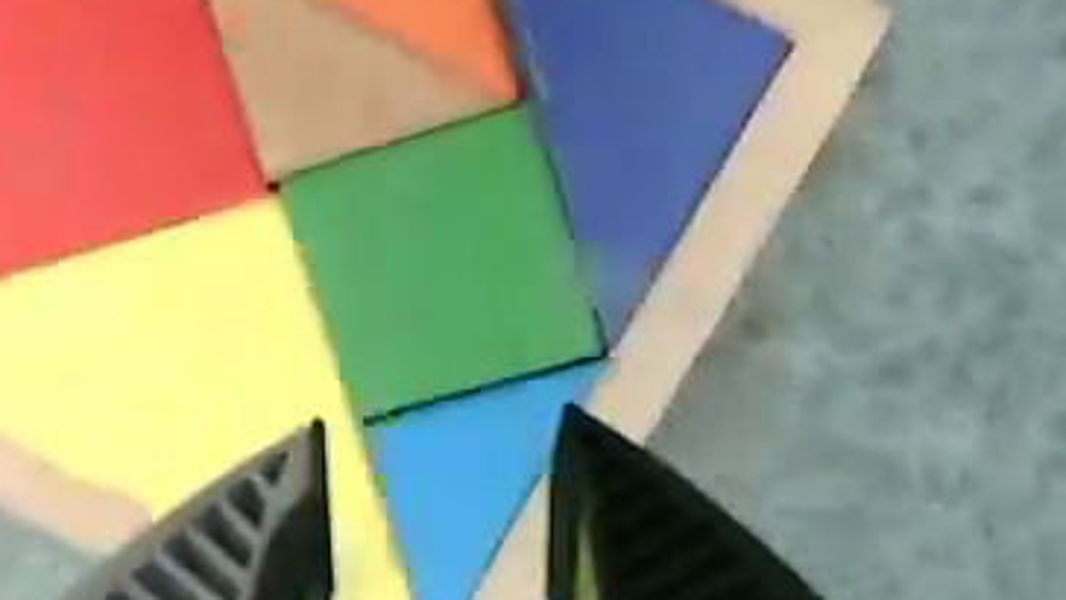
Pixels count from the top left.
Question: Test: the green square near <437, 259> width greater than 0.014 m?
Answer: Yes

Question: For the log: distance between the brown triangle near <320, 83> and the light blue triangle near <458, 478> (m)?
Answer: 0.053 m

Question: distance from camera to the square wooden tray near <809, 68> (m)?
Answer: 0.161 m

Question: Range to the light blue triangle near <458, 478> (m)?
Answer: 0.171 m

